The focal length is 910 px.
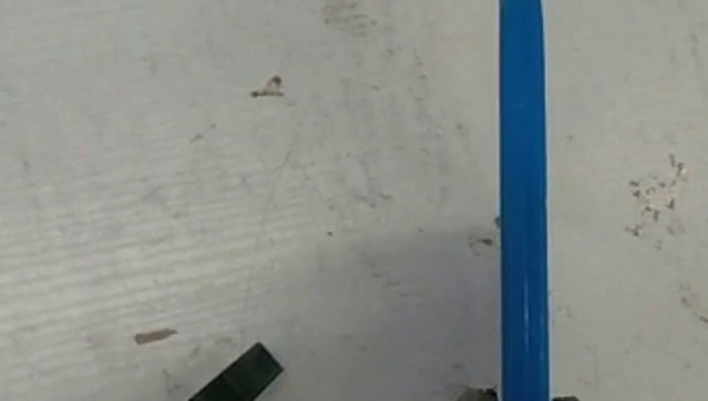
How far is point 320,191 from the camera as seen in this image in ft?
1.08

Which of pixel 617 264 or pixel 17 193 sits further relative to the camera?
pixel 617 264

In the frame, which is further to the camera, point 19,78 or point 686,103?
point 686,103

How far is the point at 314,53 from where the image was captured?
336 millimetres

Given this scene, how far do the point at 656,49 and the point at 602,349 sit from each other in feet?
0.41

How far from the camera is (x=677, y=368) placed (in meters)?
0.34

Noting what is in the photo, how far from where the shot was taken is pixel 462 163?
339 mm

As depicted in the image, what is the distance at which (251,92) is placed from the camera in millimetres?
331

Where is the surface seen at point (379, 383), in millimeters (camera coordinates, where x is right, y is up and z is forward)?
(9, -65, 321)

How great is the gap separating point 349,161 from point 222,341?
76 mm

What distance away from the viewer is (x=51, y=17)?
1.064ft

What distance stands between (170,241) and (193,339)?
33 millimetres

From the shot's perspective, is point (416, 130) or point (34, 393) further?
point (416, 130)

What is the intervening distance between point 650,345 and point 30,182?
224 millimetres

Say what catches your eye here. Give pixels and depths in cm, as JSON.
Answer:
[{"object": "blue strip", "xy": [518, 195], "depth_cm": 11.2}]

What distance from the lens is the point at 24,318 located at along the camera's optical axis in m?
0.31

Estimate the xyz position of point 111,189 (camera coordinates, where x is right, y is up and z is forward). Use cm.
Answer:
(-7.6, 0.2, 31.9)

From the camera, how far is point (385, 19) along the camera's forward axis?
34.2 centimetres
